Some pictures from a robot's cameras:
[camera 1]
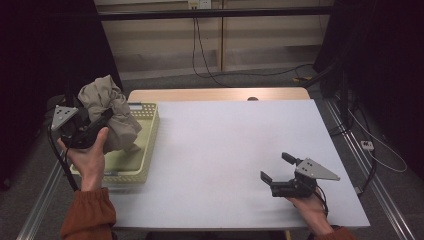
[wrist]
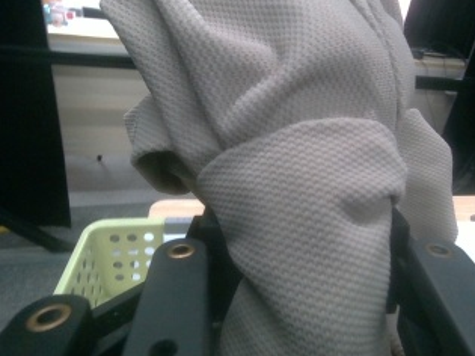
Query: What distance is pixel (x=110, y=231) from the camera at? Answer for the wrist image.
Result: 294 millimeters.
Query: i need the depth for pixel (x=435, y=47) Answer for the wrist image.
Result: 1416 millimeters.
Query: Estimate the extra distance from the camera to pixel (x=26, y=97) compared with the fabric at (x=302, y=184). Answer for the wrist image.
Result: 898 millimeters.
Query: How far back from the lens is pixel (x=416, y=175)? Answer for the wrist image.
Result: 100 millimeters.
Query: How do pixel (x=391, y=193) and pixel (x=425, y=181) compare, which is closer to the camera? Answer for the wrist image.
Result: Pixel (x=391, y=193).
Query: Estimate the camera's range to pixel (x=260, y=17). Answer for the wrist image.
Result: 73 millimeters.
